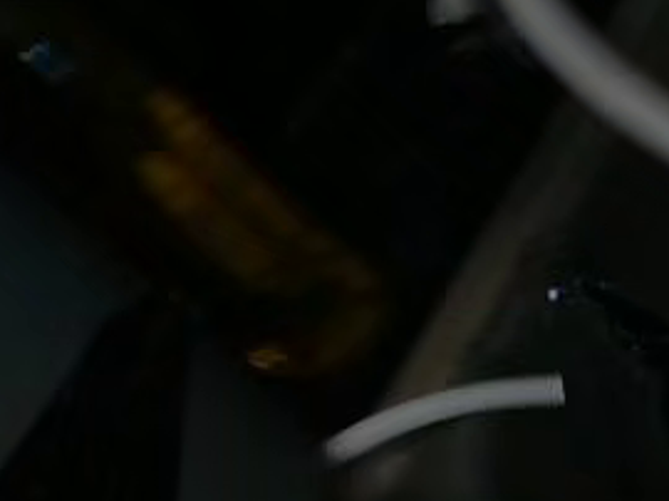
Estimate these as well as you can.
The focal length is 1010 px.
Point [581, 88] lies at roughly 0.323 metres from the camera.
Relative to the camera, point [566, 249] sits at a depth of 0.462 metres.
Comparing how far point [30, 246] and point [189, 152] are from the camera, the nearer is point [30, 246].
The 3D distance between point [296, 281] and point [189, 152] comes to 0.077 metres.
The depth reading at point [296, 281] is 0.446 metres.
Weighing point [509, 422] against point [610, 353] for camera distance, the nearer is point [610, 353].
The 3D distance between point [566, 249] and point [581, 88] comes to 0.151 metres.
